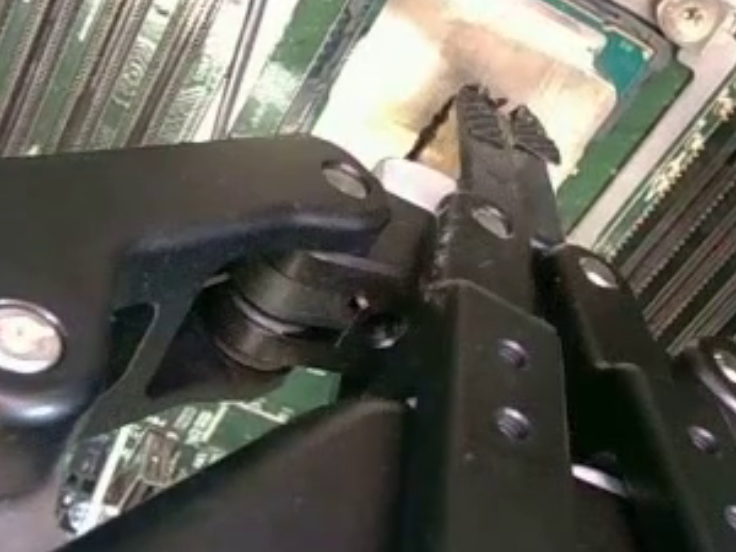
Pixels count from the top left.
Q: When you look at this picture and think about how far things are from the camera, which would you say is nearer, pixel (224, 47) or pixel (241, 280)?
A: pixel (241, 280)
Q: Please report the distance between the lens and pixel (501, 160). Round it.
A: 14 centimetres
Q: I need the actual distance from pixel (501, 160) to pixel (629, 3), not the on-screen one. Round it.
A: 4 centimetres
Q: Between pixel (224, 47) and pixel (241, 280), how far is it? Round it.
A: 7 centimetres
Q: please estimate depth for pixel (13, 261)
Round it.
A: 8 centimetres
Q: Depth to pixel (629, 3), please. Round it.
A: 16 centimetres
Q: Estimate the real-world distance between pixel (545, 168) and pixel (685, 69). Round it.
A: 4 centimetres
